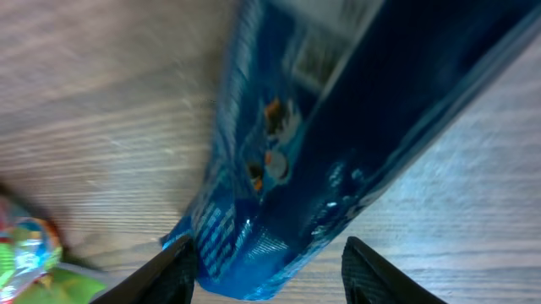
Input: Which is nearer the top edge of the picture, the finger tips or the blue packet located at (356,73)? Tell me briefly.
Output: The blue packet located at (356,73) is closer to the top edge than the finger tips.
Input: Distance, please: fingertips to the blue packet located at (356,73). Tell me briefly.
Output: About 0.064 meters from the blue packet.
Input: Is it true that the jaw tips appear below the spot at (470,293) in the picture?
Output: No.
